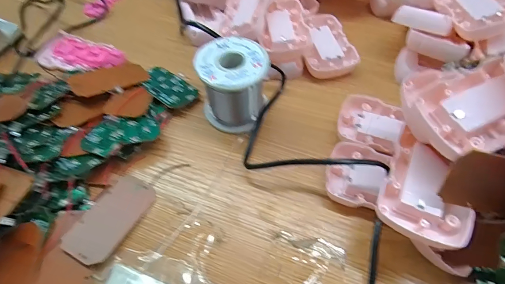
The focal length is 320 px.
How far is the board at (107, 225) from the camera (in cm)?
25.8
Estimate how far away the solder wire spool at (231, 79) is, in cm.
29.6
